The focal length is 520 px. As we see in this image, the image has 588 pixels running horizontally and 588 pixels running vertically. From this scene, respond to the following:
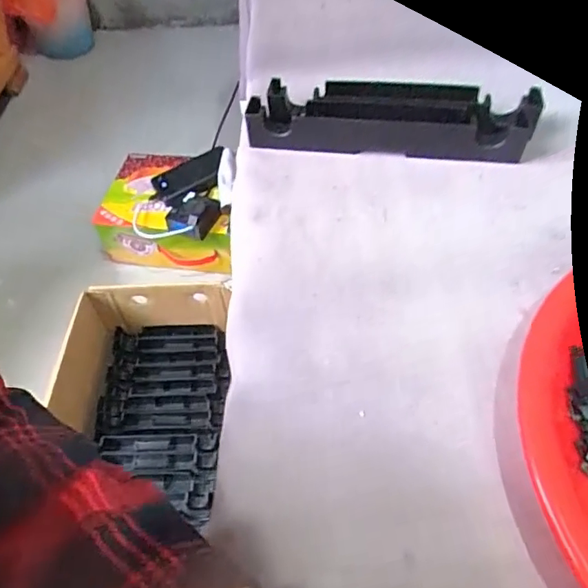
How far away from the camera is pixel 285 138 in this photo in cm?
39.2

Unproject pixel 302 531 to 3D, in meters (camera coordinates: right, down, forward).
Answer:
(0.004, 0.105, 0.231)

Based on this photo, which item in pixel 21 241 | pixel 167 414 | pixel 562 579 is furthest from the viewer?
pixel 21 241

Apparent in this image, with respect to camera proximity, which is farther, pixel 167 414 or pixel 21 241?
pixel 21 241

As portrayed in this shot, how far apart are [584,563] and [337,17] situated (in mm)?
588

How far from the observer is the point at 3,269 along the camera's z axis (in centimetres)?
124.6

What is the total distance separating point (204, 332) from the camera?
0.845 m

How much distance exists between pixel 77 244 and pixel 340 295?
1006mm

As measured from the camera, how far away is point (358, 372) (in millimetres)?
274

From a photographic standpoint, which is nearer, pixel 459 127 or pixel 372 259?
pixel 372 259

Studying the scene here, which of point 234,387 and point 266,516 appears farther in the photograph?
point 234,387

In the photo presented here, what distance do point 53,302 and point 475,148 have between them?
1.147 m

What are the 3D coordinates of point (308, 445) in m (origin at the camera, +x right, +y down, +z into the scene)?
(0.007, 0.074, 0.256)

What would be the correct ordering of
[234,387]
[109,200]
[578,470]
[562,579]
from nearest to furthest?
[562,579], [578,470], [234,387], [109,200]

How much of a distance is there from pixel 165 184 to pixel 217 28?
4.266ft

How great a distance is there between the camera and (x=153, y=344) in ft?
2.753

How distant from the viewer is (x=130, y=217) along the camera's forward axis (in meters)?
1.025

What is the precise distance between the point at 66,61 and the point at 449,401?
217.6cm

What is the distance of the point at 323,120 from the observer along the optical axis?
37.8 cm

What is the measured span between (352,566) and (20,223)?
1.205 m

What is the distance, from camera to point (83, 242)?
1156mm

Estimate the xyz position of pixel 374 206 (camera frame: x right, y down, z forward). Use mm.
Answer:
(55, -59, 354)

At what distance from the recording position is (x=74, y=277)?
1.214 m
